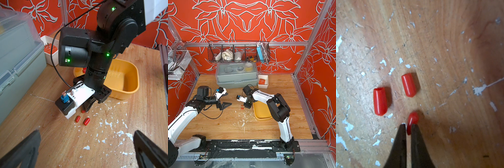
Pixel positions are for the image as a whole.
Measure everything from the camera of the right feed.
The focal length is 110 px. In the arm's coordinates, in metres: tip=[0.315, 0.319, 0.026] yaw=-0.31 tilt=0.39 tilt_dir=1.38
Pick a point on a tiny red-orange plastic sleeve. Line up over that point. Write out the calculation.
Tiny red-orange plastic sleeve: at (413, 119)
Where the gripper would land: (412, 131)
Error right in the image ≈ 0.000 m
Error up in the image ≈ 0.009 m
Image right, in the arm's axes = (cos(yaw), sin(yaw)) = (cos(-0.31), sin(-0.31)) = (0.952, -0.305)
Image up, in the arm's axes = (-sin(yaw), cos(yaw)) = (0.305, 0.952)
Move = error right × image right + error up × image up = 0.000 × (0.952, -0.305) + 0.009 × (0.305, 0.952) = (0.003, 0.009) m
New position = tip + move = (0.315, 0.319) + (0.003, 0.009) = (0.318, 0.328) m
Distance to move = √(0.003² + 0.009²) = 0.009 m
Lined up before moving (within 0.02 m)? 0.009 < 0.02, so yes
